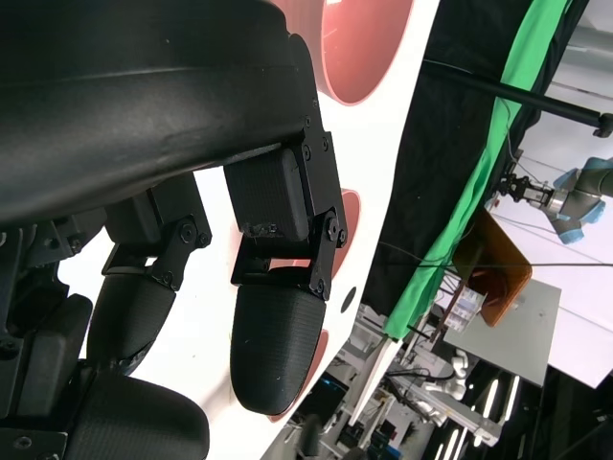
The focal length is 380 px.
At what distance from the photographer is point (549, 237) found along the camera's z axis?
2.039 metres

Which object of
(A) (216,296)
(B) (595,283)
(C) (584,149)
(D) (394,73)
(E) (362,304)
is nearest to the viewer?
(A) (216,296)

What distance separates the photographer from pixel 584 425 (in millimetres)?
4308

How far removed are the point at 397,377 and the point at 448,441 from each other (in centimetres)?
302.4

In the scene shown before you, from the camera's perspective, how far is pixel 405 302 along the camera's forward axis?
1.077 m

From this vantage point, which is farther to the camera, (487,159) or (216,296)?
(487,159)

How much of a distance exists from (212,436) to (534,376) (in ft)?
4.339

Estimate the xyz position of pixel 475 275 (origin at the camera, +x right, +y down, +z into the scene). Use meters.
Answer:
(0.502, 0.139, 1.160)

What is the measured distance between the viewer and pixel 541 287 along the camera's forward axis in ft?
5.485

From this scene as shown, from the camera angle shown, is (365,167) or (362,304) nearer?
(365,167)

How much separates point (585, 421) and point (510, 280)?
15.203ft

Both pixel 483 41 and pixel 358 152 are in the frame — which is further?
pixel 483 41

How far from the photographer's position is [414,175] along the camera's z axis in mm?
910

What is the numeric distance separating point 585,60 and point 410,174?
111.7 centimetres

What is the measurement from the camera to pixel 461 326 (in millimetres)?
1133

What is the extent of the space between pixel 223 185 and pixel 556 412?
19.921 ft

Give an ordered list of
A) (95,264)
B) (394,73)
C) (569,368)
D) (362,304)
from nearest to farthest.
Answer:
(95,264), (394,73), (362,304), (569,368)

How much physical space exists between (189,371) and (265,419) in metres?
0.320

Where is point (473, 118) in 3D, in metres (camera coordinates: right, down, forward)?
(0.339, -0.234, 0.792)

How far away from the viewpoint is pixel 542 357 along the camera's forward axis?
1404 mm

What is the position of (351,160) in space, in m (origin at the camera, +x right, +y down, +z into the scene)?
(0.047, -0.082, 0.448)

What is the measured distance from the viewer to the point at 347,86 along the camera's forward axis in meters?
0.255

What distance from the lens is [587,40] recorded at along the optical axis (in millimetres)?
1415
